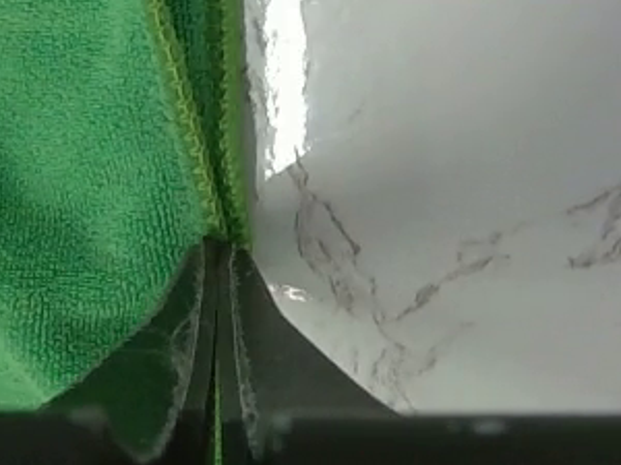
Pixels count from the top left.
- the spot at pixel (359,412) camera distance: 7.8 centimetres
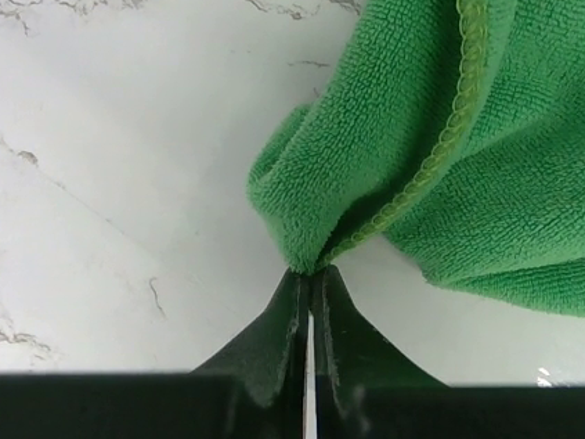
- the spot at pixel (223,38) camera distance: 16.1 centimetres
